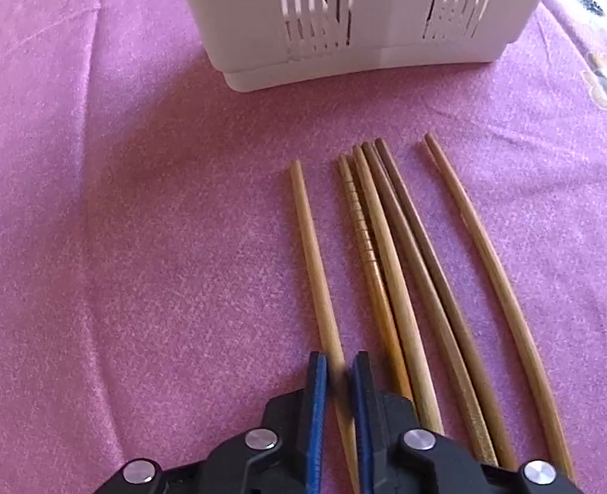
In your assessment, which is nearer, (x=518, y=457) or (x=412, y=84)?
(x=518, y=457)

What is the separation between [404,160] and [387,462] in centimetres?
11.1

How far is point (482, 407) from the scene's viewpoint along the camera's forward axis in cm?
11.9

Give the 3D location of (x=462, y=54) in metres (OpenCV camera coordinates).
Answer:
(0.070, -0.088, 0.149)

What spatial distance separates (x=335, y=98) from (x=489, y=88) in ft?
0.236

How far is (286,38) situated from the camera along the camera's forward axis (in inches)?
5.04

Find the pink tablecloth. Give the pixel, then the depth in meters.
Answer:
[88, 235], 0.147 meters

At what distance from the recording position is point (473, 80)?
0.155m

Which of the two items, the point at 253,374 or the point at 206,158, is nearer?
the point at 253,374

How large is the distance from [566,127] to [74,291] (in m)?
0.231

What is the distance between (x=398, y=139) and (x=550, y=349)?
0.103 m

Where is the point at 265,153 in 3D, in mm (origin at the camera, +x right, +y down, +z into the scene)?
(-15, -37, 150)

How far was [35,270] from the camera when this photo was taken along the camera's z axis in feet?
0.477

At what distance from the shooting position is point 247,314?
0.441 ft

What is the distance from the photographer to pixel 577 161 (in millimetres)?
141

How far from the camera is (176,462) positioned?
0.121 metres

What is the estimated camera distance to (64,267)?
14.4 cm
